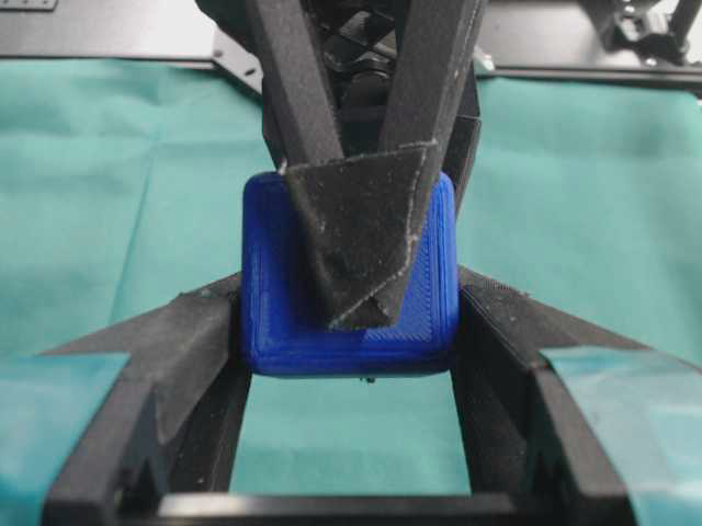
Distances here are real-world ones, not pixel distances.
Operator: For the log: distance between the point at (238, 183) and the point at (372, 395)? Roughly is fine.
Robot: 8 inches
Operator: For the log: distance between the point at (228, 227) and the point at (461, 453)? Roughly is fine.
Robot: 9 inches
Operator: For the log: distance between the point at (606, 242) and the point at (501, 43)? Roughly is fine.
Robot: 9 inches
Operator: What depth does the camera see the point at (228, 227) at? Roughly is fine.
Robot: 20 inches
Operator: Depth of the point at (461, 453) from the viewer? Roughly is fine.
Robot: 16 inches
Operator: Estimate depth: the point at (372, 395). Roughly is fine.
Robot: 17 inches
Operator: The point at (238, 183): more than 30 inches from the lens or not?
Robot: no
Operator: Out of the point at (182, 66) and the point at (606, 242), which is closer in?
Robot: the point at (606, 242)
